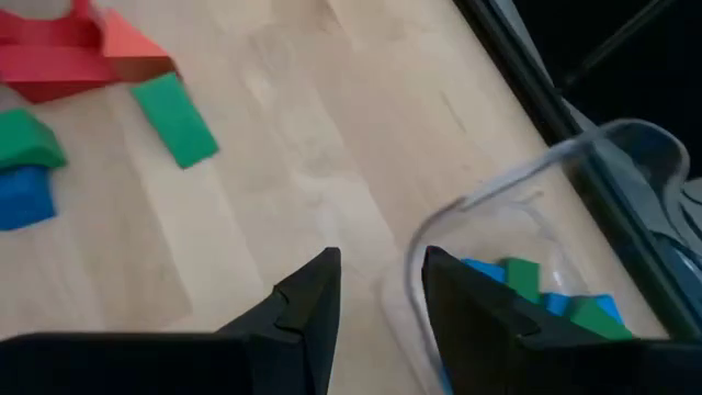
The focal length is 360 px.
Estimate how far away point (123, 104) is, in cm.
25.3
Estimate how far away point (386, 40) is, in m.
0.303
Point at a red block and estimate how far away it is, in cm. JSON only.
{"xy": [49, 72], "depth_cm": 23.4}
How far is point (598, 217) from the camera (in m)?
0.280
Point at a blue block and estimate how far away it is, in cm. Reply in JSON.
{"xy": [25, 190], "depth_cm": 20.7}
